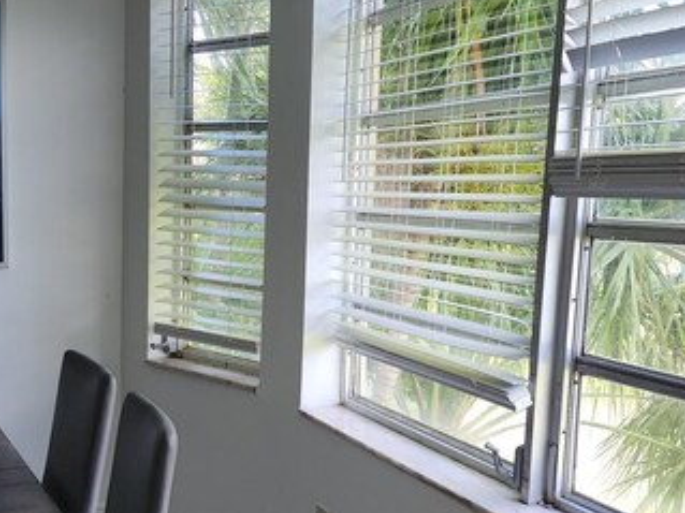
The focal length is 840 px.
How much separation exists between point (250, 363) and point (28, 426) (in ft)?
2.98

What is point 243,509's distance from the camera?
283cm

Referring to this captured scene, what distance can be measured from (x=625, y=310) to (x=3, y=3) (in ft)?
7.72

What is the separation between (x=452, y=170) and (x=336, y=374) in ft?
2.55

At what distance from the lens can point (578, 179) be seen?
1.68 metres

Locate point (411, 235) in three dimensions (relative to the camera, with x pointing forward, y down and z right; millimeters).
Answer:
(2290, -54, 181)

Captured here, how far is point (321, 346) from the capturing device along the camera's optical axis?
2.54 meters

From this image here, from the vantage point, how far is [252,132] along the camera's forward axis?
9.23ft

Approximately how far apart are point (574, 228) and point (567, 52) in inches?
13.7

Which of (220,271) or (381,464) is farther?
(220,271)

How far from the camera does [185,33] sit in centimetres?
305

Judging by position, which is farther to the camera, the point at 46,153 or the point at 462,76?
the point at 46,153

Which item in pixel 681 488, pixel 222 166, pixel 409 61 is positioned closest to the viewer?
pixel 681 488

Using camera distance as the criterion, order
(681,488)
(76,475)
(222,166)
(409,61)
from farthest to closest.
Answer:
(222,166) > (409,61) > (76,475) > (681,488)

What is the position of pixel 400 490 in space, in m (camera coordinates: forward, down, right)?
(2.08, 0.59, 0.14)

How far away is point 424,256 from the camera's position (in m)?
2.21

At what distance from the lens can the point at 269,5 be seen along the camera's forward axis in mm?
2751

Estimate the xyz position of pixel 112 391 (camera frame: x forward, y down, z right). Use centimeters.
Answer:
(185, 31, -52)

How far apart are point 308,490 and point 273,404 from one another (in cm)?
32

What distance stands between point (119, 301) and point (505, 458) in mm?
1806

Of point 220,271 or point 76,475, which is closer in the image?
point 76,475

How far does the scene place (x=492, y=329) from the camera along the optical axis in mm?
1964

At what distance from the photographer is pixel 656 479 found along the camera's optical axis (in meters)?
1.58
